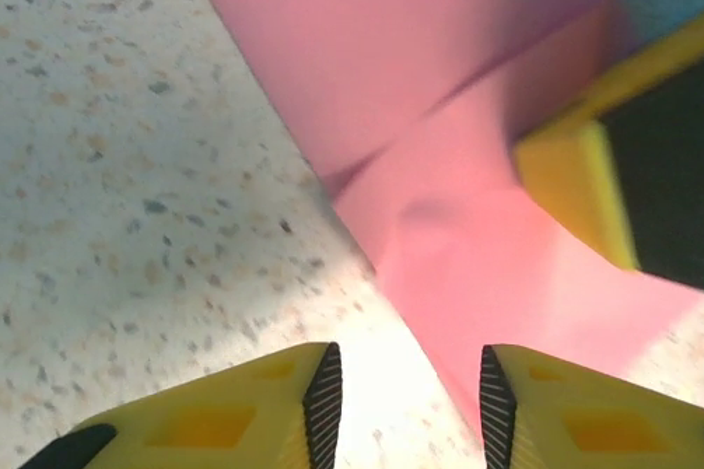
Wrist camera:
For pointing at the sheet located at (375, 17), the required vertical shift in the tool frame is up.
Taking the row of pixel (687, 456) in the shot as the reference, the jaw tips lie above it.
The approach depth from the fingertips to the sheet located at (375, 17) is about 2.7 inches.
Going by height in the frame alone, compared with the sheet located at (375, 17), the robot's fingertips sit lower.
